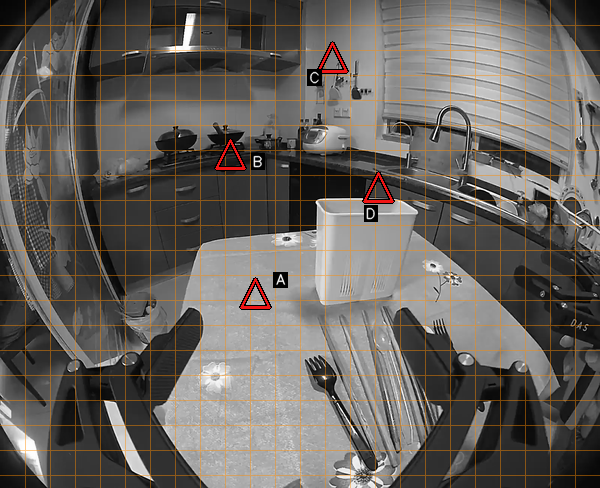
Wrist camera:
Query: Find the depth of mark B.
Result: 149.7 centimetres
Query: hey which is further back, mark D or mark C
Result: Mark C
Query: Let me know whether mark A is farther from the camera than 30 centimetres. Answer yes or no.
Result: Yes
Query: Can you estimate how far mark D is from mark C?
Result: 138.1 centimetres
